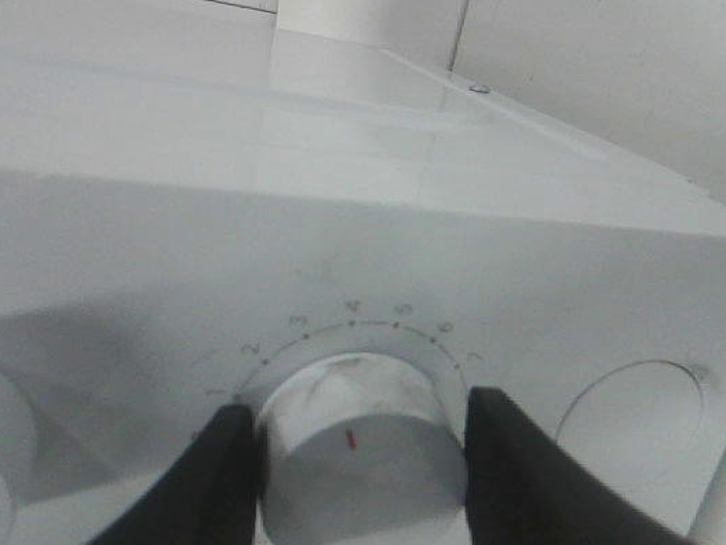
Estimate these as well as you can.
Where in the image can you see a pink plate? I can't see the pink plate here.
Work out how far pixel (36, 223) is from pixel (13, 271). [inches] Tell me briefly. Somewhere around 0.4 inches.
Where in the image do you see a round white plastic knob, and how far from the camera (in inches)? (367, 478), 4.4 inches
